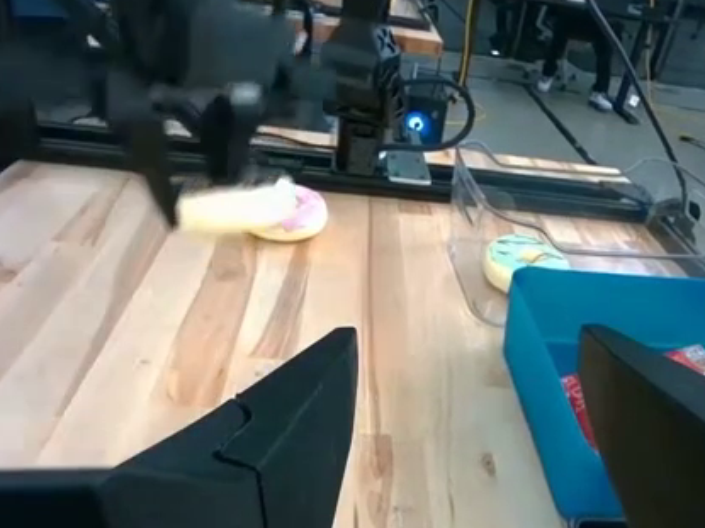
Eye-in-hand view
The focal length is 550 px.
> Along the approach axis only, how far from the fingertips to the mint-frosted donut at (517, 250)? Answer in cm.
Approx. 39.7 cm
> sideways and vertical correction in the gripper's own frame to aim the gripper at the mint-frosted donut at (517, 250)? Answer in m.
Right by 0.072 m, then down by 0.117 m
